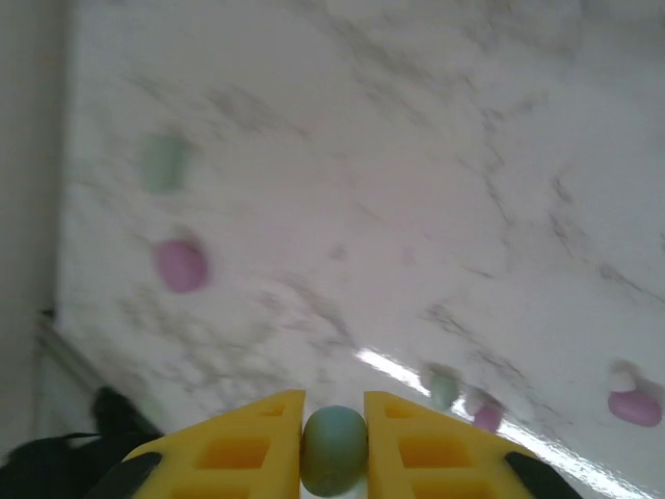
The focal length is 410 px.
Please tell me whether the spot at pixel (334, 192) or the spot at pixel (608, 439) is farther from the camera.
the spot at pixel (334, 192)
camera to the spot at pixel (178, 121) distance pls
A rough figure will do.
401 millimeters
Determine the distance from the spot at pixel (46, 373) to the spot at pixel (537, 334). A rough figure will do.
741 millimeters
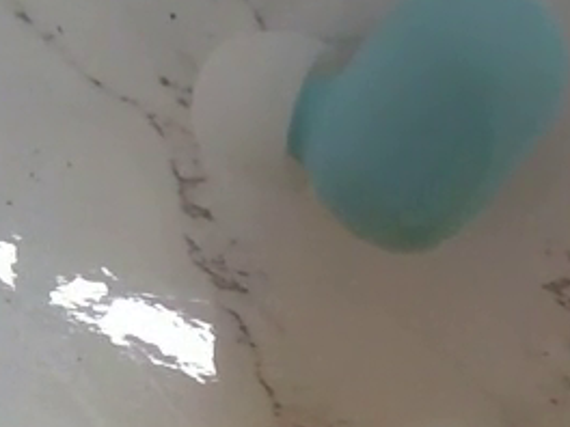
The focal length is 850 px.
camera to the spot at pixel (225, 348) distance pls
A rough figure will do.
82 millimeters
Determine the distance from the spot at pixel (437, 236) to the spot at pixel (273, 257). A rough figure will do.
20 millimeters
